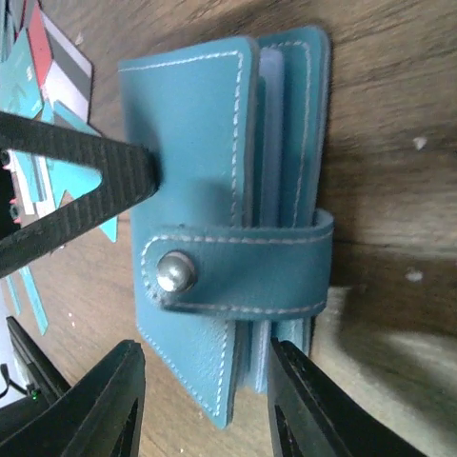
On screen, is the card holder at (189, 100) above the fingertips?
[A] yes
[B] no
A
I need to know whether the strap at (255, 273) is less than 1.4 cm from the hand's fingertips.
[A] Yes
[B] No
B
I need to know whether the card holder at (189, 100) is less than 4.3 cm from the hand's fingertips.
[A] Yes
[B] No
B
